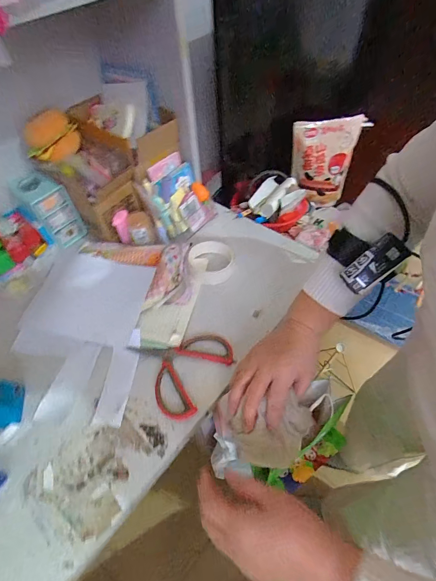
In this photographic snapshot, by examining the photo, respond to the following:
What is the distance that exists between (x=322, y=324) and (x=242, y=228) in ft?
0.991

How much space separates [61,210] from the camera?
1.947 ft

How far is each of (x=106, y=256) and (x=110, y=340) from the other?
0.163 metres

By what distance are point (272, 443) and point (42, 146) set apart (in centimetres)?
59.0

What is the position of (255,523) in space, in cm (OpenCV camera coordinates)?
(3.2, 20.1, 27.8)

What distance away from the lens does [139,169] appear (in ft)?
1.859

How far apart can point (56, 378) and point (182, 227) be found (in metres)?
0.338

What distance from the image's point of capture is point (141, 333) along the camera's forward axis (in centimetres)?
49.8

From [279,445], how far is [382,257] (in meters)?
0.253

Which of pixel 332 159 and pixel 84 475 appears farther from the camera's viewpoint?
pixel 332 159

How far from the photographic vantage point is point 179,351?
48.3 cm

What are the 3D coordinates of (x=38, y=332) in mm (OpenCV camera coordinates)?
(-289, 68, 508)

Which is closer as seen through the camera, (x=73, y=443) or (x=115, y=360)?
(x=73, y=443)

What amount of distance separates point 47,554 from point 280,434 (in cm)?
29.0

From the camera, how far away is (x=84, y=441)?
1.371 ft

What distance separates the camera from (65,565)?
34.4 centimetres

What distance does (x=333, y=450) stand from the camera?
76.9 centimetres

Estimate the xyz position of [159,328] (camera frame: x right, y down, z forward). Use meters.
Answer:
(-0.092, 0.060, 0.500)

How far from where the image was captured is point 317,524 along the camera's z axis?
0.281 metres

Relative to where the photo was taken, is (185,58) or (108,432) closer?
(108,432)

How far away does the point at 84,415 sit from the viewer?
17.27 inches

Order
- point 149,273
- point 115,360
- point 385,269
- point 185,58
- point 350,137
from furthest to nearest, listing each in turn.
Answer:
point 350,137 → point 185,58 → point 149,273 → point 115,360 → point 385,269

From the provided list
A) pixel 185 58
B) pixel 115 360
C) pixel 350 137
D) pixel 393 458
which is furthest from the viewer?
pixel 350 137
